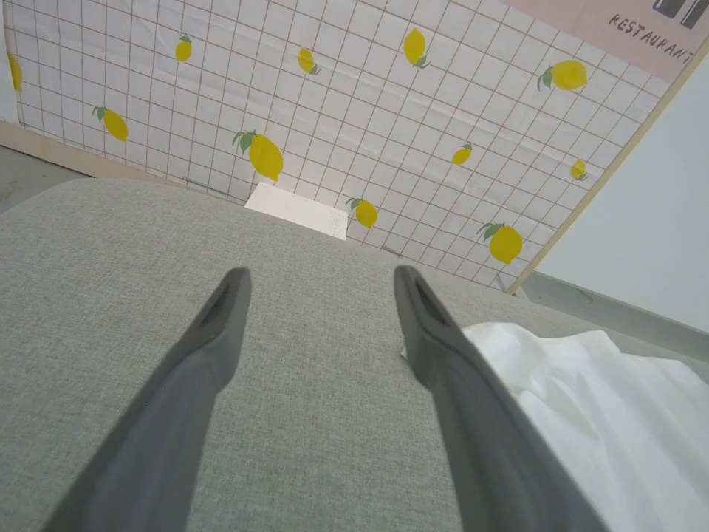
Estimate the camera's range to the lemon-patterned partition near (353, 96). Answer: I'd estimate 71.6 centimetres.
What's nearer the camera in this picture, the point at (385, 43) or the point at (391, 175)? Answer: The point at (385, 43), by the look of it.
Work out how far the point at (317, 424) is from the camera's viewpoint. Answer: That's 18.5 centimetres.
Could you tell me how far apart the point at (385, 43) and the lemon-patterned partition near (353, 96) really are? Answer: That's roughly 10.8 centimetres.
Figure out whether the point at (640, 496) or the point at (430, 182) is nearer the camera. Answer: It's the point at (640, 496).
